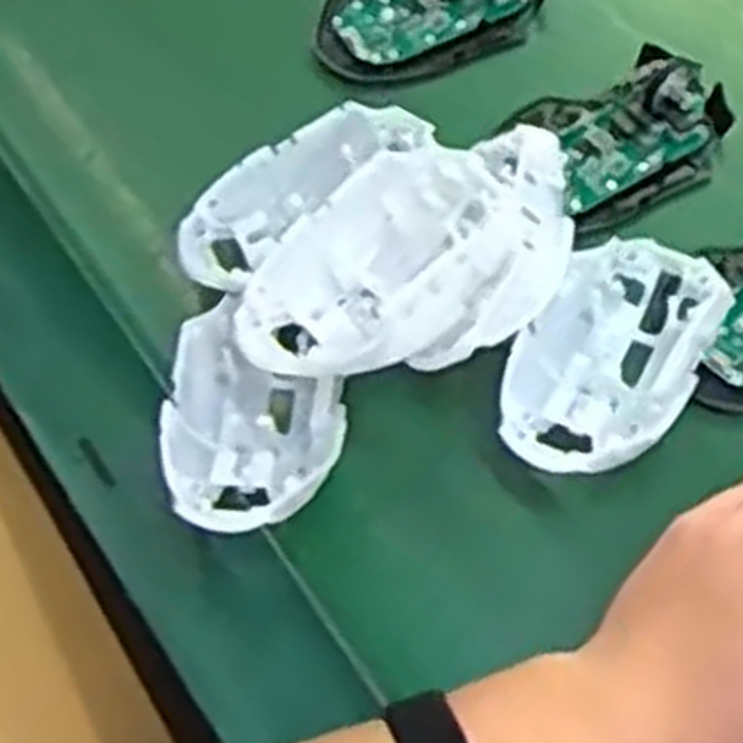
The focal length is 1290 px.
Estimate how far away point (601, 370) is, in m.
0.493
